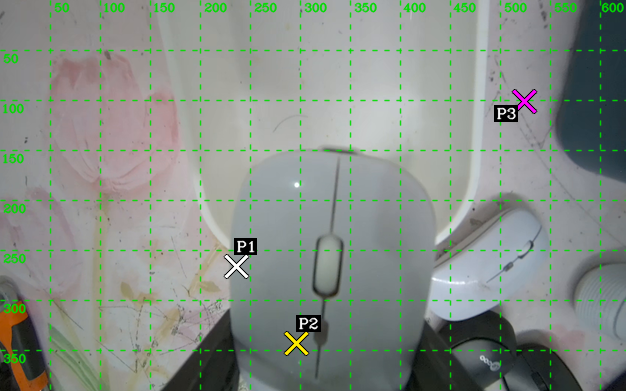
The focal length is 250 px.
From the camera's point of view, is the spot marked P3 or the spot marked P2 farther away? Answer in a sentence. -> It would be the spot marked P3.
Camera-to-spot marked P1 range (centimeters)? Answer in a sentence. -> It's about 7.3 cm away.
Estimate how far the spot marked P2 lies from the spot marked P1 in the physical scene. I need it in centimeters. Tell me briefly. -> Close to 2.7 cm.
